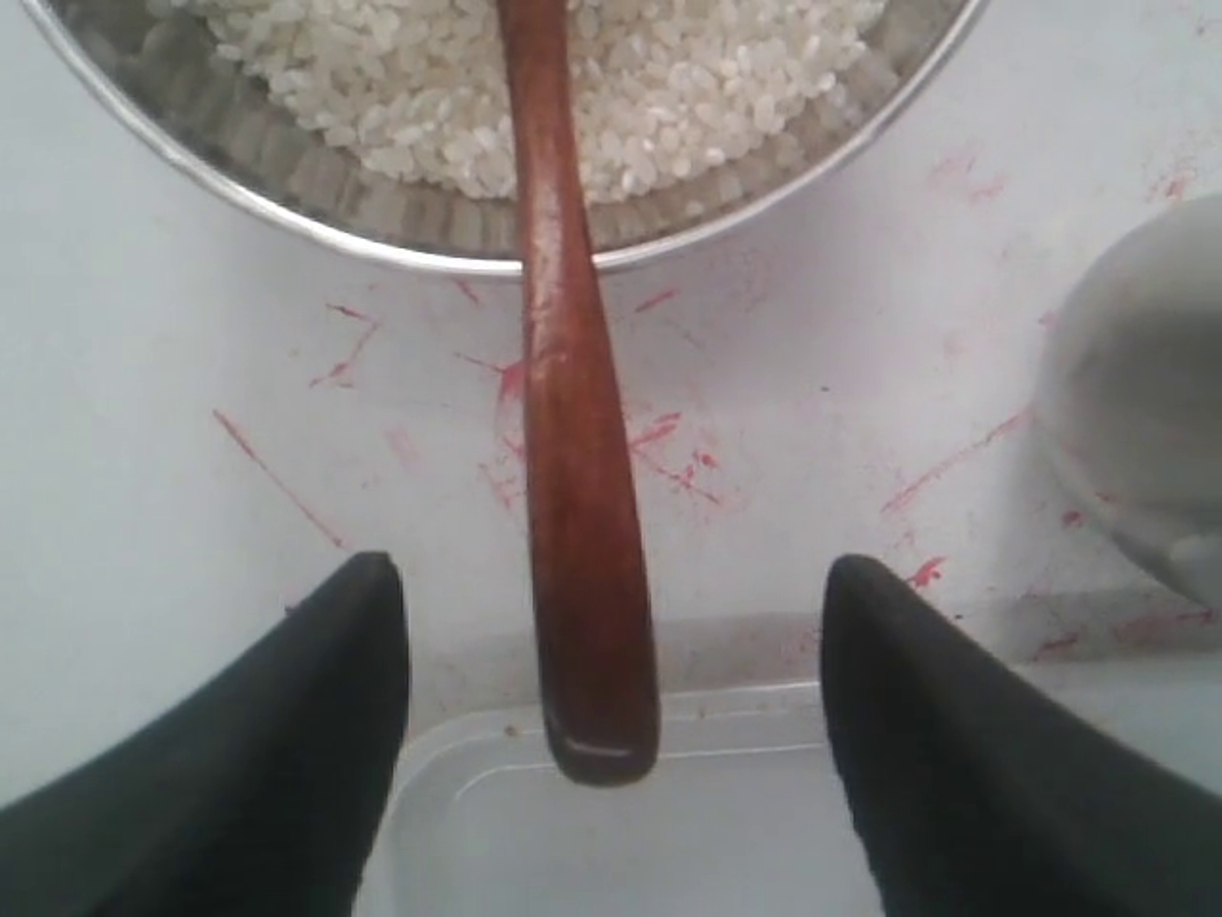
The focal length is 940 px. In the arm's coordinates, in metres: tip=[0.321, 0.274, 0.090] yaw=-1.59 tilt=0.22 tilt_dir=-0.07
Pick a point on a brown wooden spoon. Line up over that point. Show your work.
Brown wooden spoon: at (575, 440)
Spot straight below the gripper: (604, 666)
Error right in the image: about -0.004 m
Error up in the image: about 0.029 m
Image right, in the arm's axes = (cos(yaw), sin(yaw)) = (cos(-1.59), sin(-1.59)) = (-0.019, -1.000)
Image up, in the arm's axes = (-sin(yaw), cos(yaw)) = (1.000, -0.019)
Move = error right * image right + error up * image up = -0.004 * (-0.019, -1.000) + 0.029 * (1.000, -0.019) = (0.029, 0.003) m
Goal = tip + move = (0.321, 0.274) + (0.029, 0.003) = (0.350, 0.277) m
Distance to move = sqrt(0.029^2 + 0.003^2) = 0.029 m
Already lined up (within 0.02 m)? 0.029 >= 0.02, so no
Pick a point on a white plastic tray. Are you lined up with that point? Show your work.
White plastic tray: at (575, 841)
Spot straight below the gripper: (604, 666)
Error right in the image: about -0.003 m
Error up in the image: about -0.074 m
Image right, in the arm's axes = (cos(yaw), sin(yaw)) = (cos(-1.59), sin(-1.59)) = (-0.019, -1.000)
Image up, in the arm's axes = (-sin(yaw), cos(yaw)) = (1.000, -0.019)
Move = error right * image right + error up * image up = -0.003 * (-0.019, -1.000) + (-0.074) * (1.000, -0.019) = (-0.074, 0.004) m
Goal = tip + move = (0.321, 0.274) + (-0.074, 0.004) = (0.247, 0.278) m
Distance to move = sqrt((-0.074)^2 + 0.004^2) = 0.074 m
Lined up (within 0.02 m)? 0.074 >= 0.02, so no
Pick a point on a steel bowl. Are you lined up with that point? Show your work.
Steel bowl: at (231, 144)
Spot straight below the gripper: (604, 666)
Error right in the image: about -0.051 m
Error up in the image: about 0.066 m
Image right, in the arm's axes = (cos(yaw), sin(yaw)) = (cos(-1.59), sin(-1.59)) = (-0.019, -1.000)
Image up, in the arm's axes = (-sin(yaw), cos(yaw)) = (1.000, -0.019)
Move = error right * image right + error up * image up = -0.051 * (-0.019, -1.000) + 0.066 * (1.000, -0.019) = (0.067, 0.050) m
Goal = tip + move = (0.321, 0.274) + (0.067, 0.050) = (0.388, 0.324) m
Distance to move = sqrt(0.067^2 + 0.050^2) = 0.084 m
Lined up (within 0.02 m)? 0.084 >= 0.02, so no
